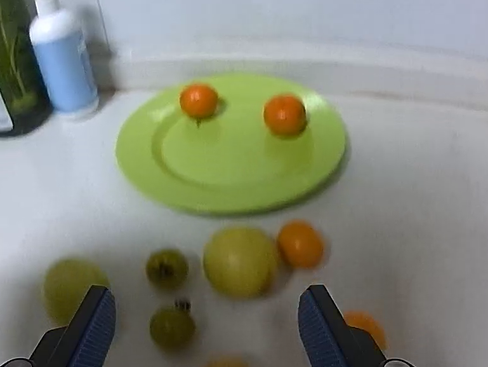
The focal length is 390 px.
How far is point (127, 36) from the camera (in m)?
0.468
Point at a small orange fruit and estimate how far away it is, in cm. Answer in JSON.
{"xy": [301, 247], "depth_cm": 26.0}
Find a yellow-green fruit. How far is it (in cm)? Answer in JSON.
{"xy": [241, 256], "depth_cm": 23.7}
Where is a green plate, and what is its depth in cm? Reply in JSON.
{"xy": [224, 164], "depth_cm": 36.4}
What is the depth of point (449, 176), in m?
0.327
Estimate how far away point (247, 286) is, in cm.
23.6
